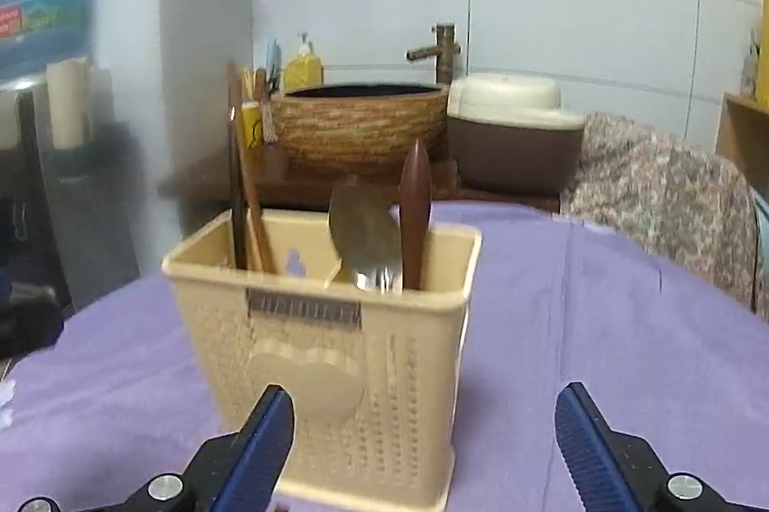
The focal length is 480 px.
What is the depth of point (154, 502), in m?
0.066
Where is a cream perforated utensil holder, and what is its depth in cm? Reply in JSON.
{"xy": [368, 364], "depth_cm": 19.5}
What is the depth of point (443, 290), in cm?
23.7
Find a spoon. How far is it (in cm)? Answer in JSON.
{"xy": [364, 230], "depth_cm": 23.3}
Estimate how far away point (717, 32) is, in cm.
95.3
